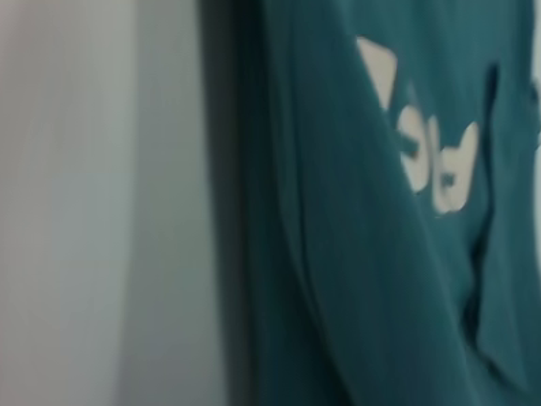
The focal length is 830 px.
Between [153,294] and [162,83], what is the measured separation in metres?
0.055

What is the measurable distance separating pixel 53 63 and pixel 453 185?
0.266 m

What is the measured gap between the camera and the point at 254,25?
0.251 meters

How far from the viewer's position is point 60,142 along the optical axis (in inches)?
7.25

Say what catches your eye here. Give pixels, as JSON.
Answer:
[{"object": "shirt", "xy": [356, 319]}]

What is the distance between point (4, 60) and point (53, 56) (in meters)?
0.014

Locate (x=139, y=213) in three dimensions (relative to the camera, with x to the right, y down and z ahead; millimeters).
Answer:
(-32, 3, 206)

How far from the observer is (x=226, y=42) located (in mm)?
246

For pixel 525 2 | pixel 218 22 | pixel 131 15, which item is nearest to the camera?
pixel 131 15

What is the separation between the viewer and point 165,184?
216mm

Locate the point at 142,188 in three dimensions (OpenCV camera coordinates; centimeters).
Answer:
(-3.2, -0.3, 20.7)

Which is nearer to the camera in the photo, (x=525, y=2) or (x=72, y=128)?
(x=72, y=128)

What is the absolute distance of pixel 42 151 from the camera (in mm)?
179

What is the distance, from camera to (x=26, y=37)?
178mm

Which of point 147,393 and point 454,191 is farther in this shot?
point 454,191

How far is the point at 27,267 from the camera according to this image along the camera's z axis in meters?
0.173

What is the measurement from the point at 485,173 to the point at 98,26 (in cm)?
30.8

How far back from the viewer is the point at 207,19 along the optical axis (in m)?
0.238
